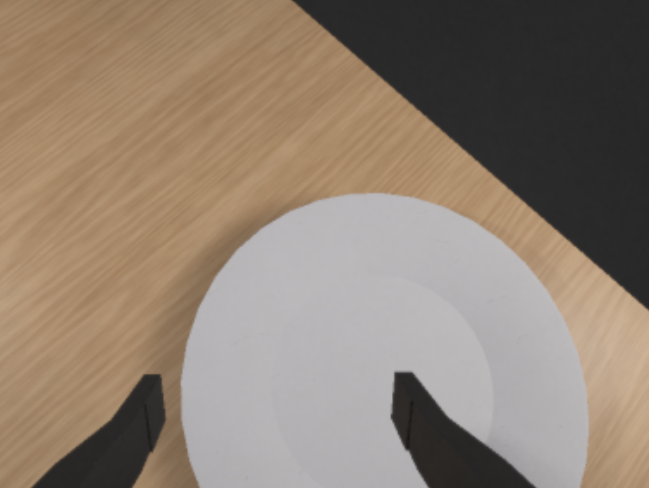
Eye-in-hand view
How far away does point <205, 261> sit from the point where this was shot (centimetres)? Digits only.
25.1

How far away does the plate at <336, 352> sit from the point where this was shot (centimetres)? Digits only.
24.8

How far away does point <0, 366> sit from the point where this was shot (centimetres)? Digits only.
20.3

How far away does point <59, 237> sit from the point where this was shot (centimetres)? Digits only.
23.4

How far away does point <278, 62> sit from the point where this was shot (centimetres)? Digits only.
31.3

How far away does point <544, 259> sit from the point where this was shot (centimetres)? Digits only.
30.8

